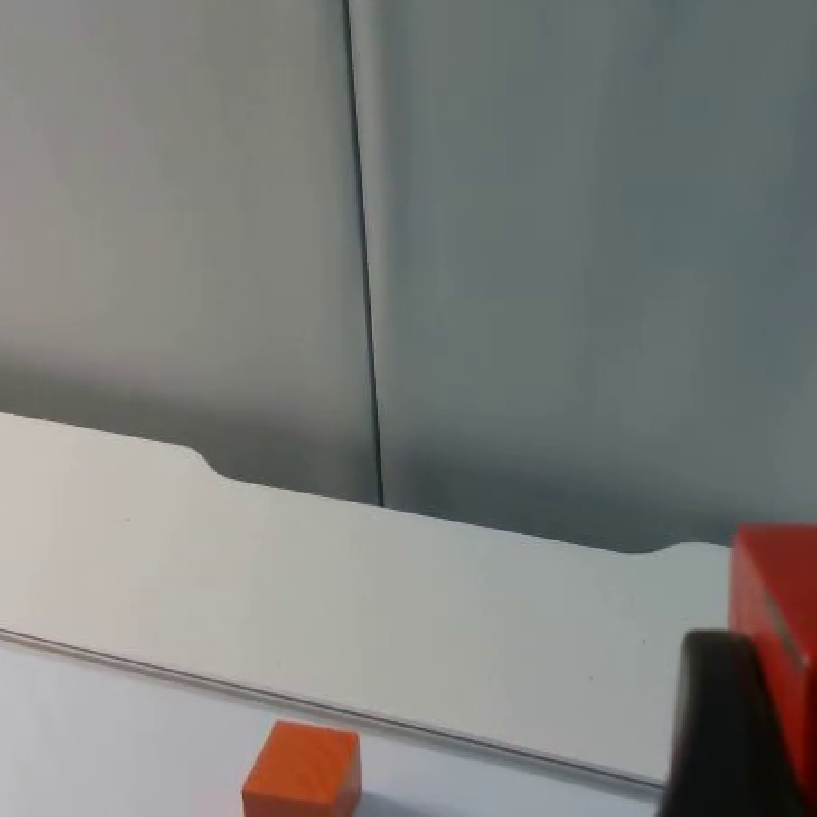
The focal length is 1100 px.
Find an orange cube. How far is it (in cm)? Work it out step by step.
Pixel: (304, 774)
Edges: (252, 770), (360, 770)
Apparent span = 360 - 252 = 108 px
True span ≈ 5.8 cm
Depth = focal length * true span / apparent span = 1100 * 5.8 / 108 = 59.1 cm
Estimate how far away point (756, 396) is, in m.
0.809
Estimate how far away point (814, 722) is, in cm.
9.1
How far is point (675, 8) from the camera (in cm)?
65.9
